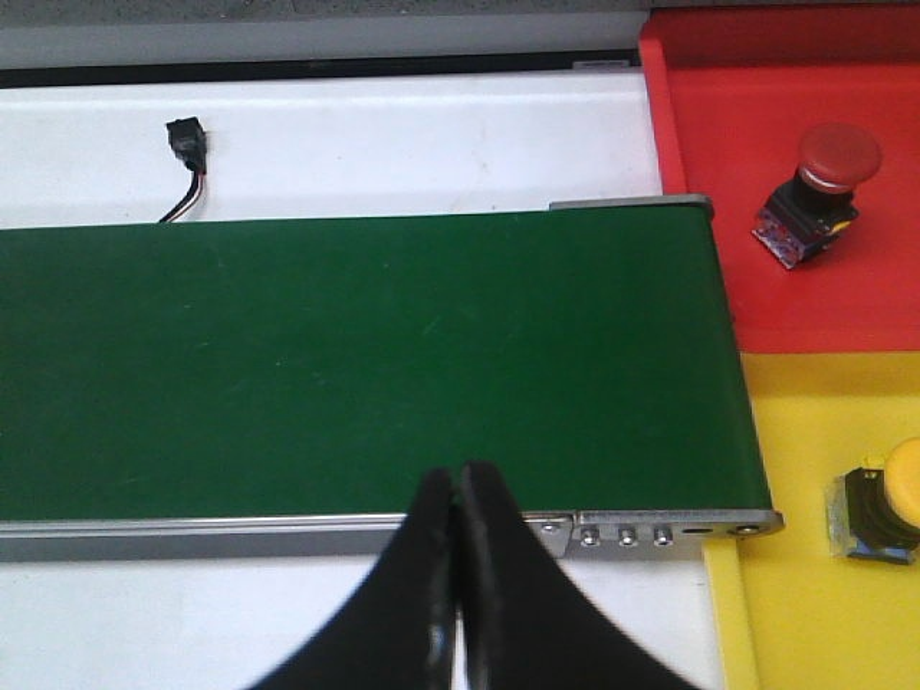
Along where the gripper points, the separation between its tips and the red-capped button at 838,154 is 25.6 cm.
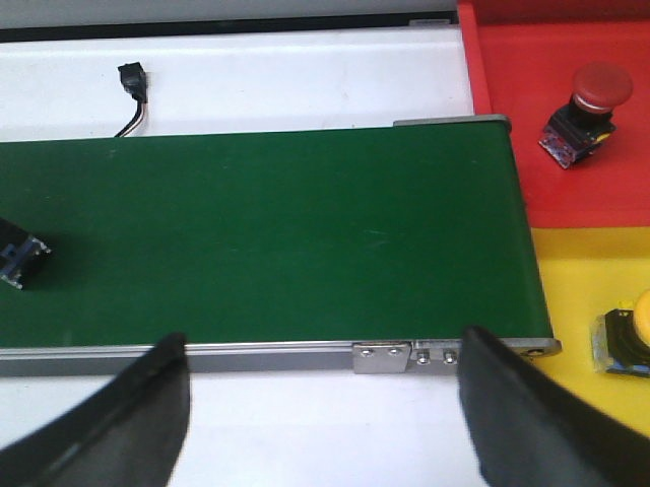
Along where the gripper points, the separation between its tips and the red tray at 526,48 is 39.1 cm.
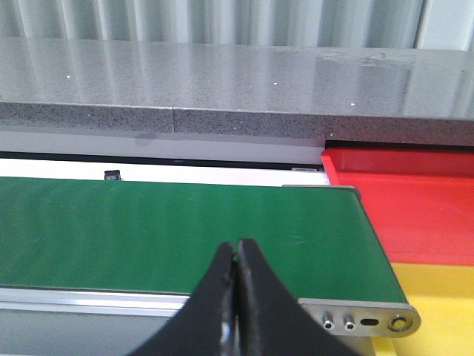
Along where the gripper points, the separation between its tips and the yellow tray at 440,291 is 17.6 cm.
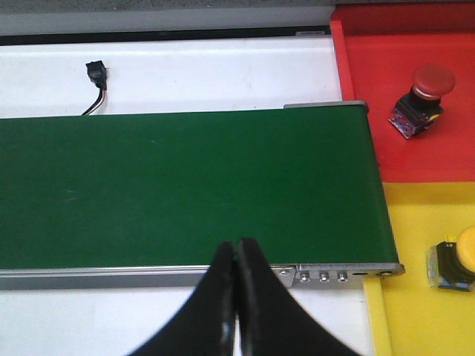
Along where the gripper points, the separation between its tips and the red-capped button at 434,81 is 25.5 cm.
